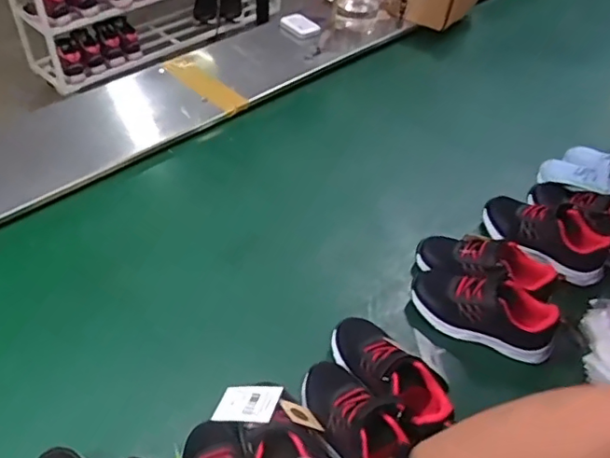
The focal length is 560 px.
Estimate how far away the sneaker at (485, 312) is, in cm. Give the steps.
Edge pixels: (411, 285), (554, 335)
Real size across the line of sight ≈ 20.6 cm
Apparent size = sqrt((554 - 411)^2 + (335 - 285)^2) = 151 px
Distance = focal length * real size / apparent size = 560 * 20.6 / 151 = 76.4 cm
